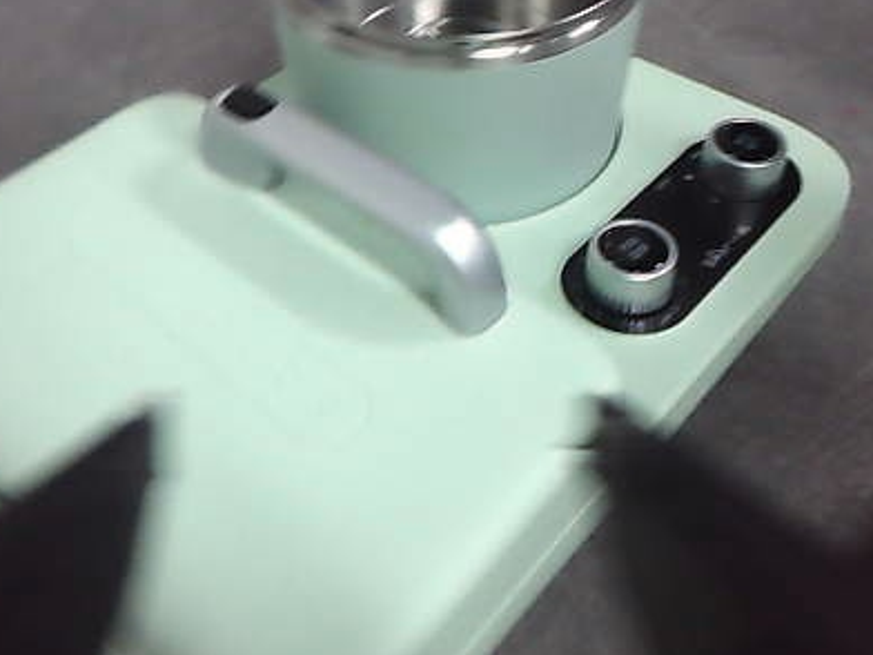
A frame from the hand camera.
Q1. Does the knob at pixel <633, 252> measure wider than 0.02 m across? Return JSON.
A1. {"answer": true}

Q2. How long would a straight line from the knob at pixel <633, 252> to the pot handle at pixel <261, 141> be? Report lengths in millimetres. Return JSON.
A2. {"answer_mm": 146}

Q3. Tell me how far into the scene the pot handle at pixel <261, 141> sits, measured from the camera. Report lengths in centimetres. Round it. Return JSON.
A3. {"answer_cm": 37}

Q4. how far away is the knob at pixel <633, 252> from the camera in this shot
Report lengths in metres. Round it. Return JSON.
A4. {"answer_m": 0.38}

